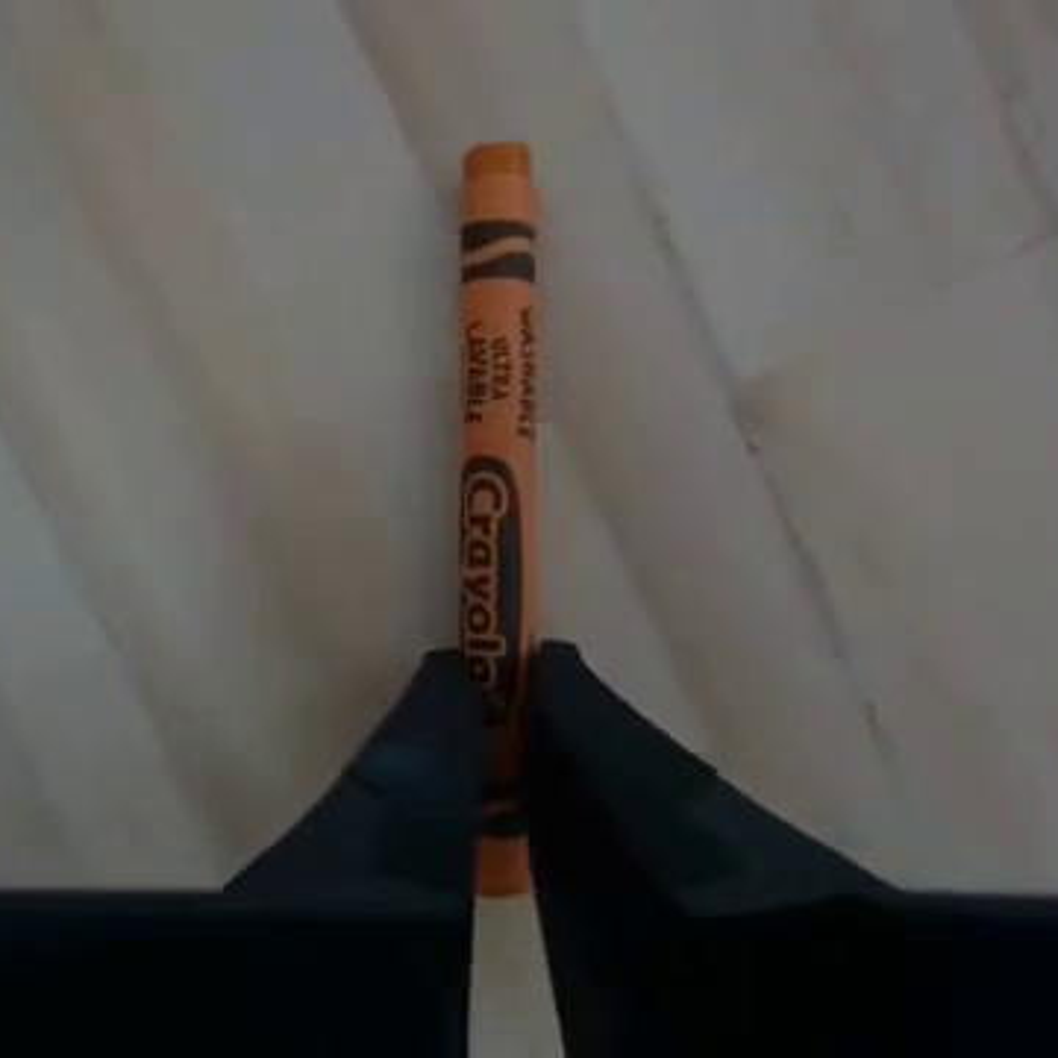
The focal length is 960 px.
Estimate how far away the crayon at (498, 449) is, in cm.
10.1
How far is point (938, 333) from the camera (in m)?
0.11
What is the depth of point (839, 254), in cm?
10.7
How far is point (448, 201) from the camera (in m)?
0.10
